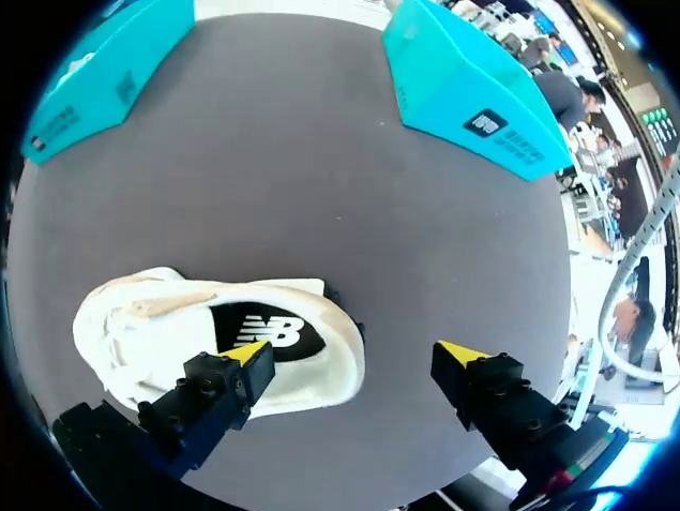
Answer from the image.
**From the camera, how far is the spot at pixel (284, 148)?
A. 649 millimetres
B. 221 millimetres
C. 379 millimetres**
B. 221 millimetres

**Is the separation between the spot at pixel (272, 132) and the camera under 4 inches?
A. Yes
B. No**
B. No

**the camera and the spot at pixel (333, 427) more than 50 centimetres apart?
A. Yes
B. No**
B. No

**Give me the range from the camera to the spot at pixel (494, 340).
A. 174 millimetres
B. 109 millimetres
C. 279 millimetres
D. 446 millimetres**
C. 279 millimetres

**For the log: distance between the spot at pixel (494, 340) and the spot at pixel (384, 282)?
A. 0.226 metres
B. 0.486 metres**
A. 0.226 metres

